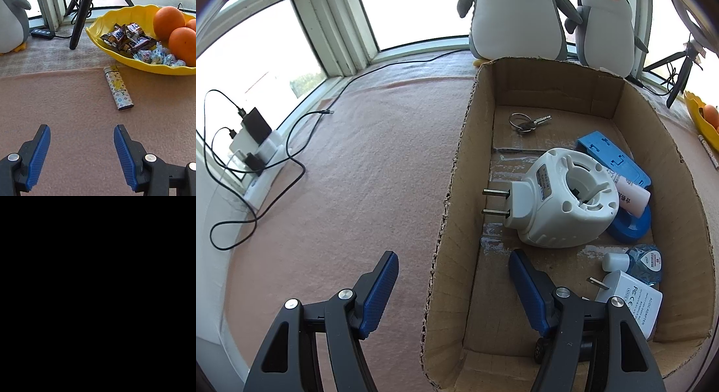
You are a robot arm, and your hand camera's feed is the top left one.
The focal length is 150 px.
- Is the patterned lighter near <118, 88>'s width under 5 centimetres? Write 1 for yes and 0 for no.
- 1
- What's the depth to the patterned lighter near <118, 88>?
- 21.9 centimetres from the camera.
